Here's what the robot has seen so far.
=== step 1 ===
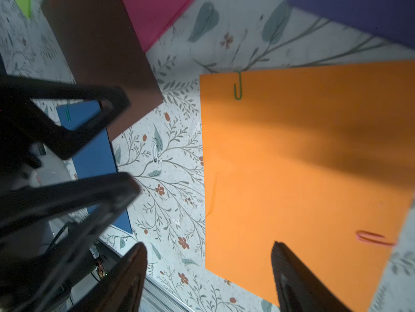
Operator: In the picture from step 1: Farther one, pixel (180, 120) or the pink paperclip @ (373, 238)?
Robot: pixel (180, 120)
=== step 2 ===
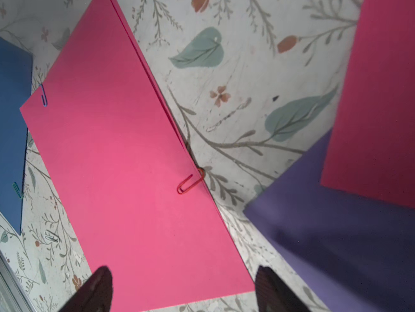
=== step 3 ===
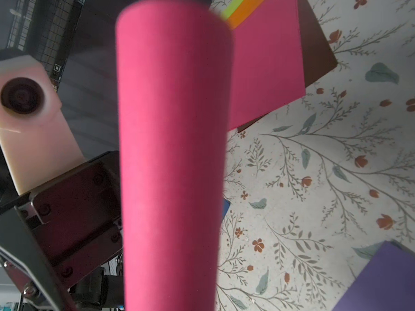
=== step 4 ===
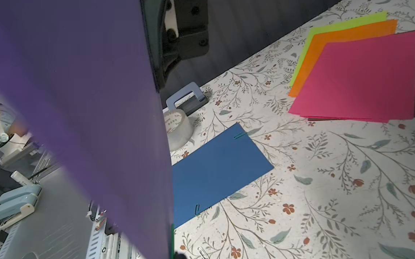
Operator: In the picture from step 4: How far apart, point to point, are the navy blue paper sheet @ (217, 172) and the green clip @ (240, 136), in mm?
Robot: 90 mm
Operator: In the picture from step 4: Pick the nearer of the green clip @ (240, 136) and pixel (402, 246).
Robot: pixel (402, 246)
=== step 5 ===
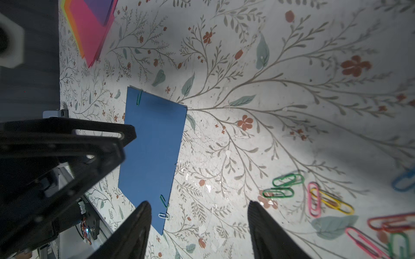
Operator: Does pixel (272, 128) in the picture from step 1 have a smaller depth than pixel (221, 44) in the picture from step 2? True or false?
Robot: false
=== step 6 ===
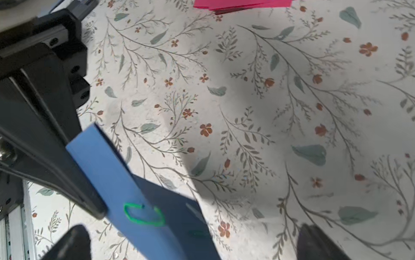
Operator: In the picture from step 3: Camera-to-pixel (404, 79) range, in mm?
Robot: 248 mm
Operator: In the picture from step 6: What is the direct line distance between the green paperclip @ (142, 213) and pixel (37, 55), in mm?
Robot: 97 mm
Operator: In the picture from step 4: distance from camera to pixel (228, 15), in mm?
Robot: 714 mm
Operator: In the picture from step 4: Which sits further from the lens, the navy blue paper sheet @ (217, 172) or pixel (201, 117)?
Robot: pixel (201, 117)
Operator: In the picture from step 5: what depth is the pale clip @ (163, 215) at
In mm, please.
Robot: 242 mm
